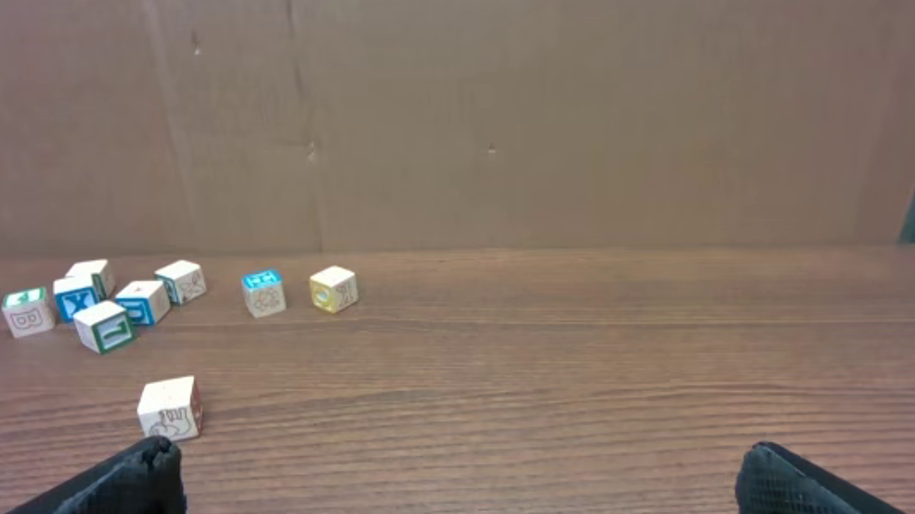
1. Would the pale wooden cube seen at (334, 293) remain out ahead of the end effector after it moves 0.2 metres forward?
Yes
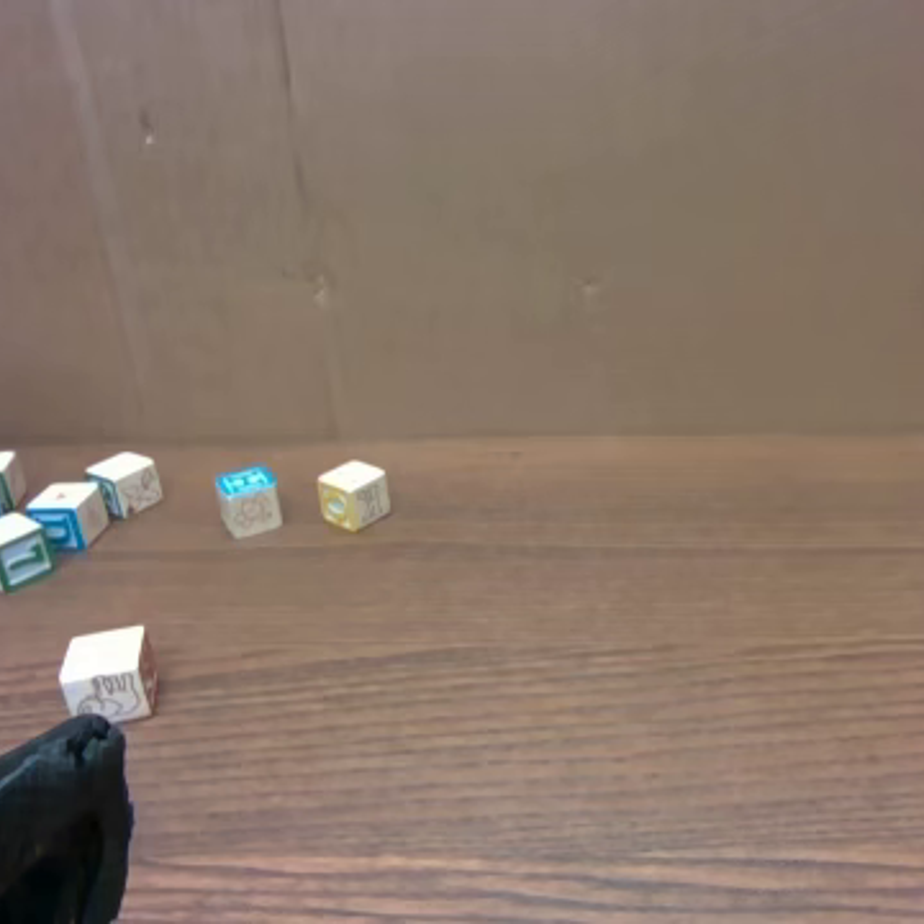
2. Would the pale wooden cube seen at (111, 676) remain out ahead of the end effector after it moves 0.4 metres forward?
No
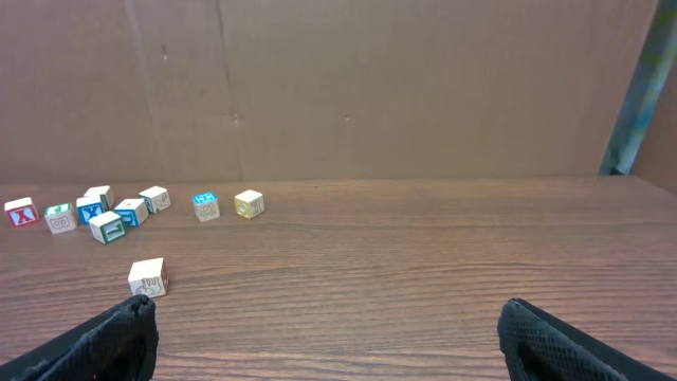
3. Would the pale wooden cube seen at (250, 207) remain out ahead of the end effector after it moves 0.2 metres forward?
Yes
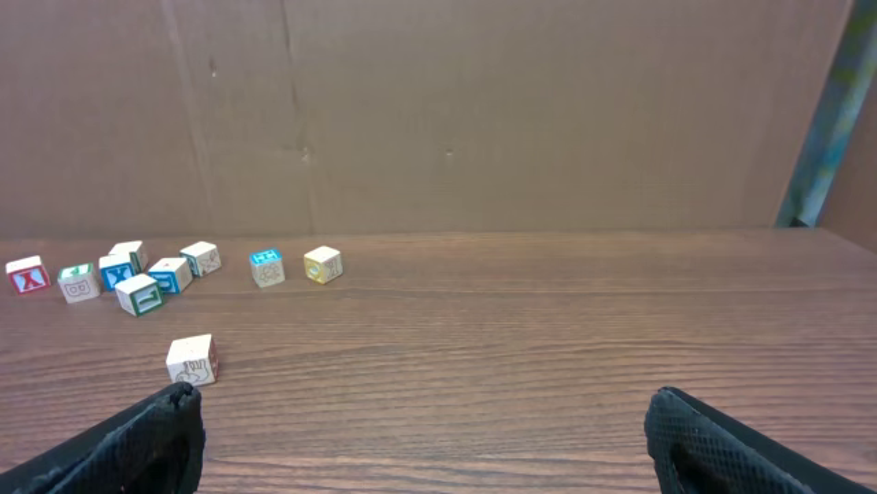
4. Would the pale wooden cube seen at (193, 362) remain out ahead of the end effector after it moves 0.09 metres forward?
Yes
